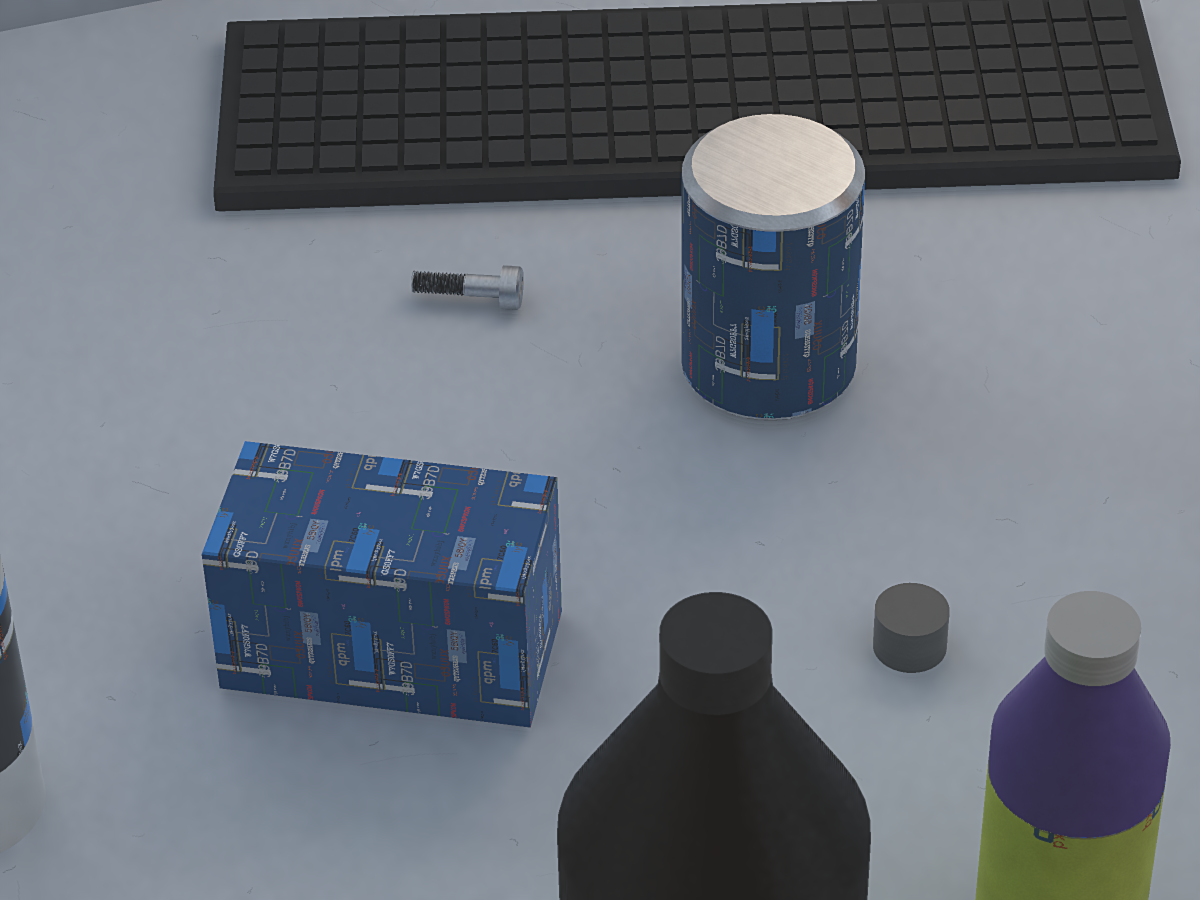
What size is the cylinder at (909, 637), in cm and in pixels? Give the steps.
Physical size ≈ 3.5 cm
Opposite edges: (907, 672), (914, 583)
Size in pixels = √((914 - 907)² + (672 - 583)²) = 89 px
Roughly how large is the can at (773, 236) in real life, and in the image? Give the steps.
Physical size ≈ 12.7 cm
Opposite edges: (773, 114), (773, 420)
Size in pixels = 420 - 114 = 306 px
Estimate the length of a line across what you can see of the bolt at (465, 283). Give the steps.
Physical size ≈ 4.9 cm
Opposite edges: (411, 279), (522, 288)
Size in pixels = √((522 - 411)² + (288 - 279)²) = 111 px
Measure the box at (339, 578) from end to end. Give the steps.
Physical size ≈ 14.4 cm
Opposite edges: (203, 562), (561, 604)
Size in pixels = √((561 - 203)² + (604 - 562)²) = 360 px
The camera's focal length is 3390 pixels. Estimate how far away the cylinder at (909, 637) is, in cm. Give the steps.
Distance from the camera = focal length × physical size / size in pixels = 3390 × 3.5 / 89 = 133.3 cm
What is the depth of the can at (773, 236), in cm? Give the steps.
Distance from the camera = focal length × physical size / size in pixels = 3390 × 12.7 / 306 = 140.7 cm
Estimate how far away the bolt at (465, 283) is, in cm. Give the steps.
Distance from the camera = focal length × physical size / size in pixels = 3390 × 4.9 / 111 = 149.6 cm
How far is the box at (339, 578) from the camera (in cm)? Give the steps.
Distance from the camera = focal length × physical size / size in pixels = 3390 × 14.4 / 360 = 135.6 cm
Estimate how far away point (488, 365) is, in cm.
144.5
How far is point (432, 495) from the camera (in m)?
1.279
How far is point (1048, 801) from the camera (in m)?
1.104
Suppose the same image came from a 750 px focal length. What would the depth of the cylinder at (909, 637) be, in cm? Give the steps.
Distance from the camera = focal length × physical size / size in pixels = 750 × 3.5 / 89 = 29.5 cm
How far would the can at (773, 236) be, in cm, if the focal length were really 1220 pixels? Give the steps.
Distance from the camera = focal length × physical size / size in pixels = 1220 × 12.7 / 306 = 50.6 cm
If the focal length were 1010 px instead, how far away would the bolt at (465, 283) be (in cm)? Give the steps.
Distance from the camera = focal length × physical size / size in pixels = 1010 × 4.9 / 111 = 44.6 cm
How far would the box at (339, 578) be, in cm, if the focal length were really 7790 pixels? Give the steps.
Distance from the camera = focal length × physical size / size in pixels = 7790 × 14.4 / 360 = 311.6 cm
